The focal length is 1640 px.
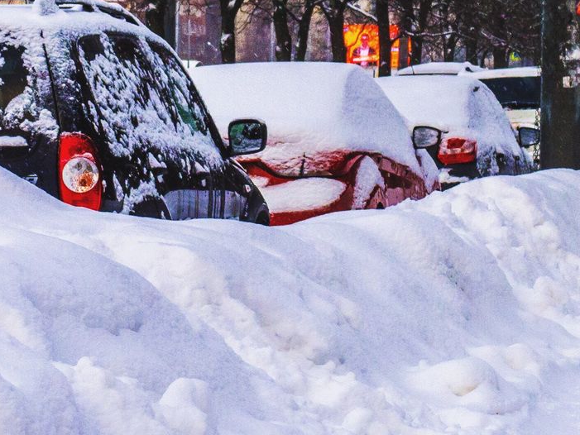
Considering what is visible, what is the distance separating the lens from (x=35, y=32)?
6.49m

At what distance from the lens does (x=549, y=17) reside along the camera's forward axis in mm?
12286

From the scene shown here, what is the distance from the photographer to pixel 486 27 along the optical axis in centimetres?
3886

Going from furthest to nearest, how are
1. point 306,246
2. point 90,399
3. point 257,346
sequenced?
point 306,246 > point 257,346 > point 90,399

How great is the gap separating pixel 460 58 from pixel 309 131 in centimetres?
4356

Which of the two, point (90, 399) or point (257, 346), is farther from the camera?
point (257, 346)

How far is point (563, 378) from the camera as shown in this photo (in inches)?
290

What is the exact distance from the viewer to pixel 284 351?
18.7ft

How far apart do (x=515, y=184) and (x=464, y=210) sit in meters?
0.71

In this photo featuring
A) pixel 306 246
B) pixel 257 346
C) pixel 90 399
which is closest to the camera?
pixel 90 399

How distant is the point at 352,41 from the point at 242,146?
39211 mm

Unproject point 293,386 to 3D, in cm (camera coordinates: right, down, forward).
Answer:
(1, 57, 551)

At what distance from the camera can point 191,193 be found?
7.35m

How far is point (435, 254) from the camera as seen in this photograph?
25.4 feet

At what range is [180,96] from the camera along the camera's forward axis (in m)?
7.68

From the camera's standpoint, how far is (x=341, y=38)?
124 feet

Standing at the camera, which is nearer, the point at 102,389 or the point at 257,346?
the point at 102,389

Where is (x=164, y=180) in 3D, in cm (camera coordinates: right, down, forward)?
(-54, -16, 706)

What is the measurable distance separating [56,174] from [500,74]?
14759mm

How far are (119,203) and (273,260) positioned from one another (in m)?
0.79

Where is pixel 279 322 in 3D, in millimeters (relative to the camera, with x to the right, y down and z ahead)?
(-38, 371, 5768)

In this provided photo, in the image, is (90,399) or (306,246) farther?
(306,246)

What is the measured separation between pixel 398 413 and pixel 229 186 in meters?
2.37
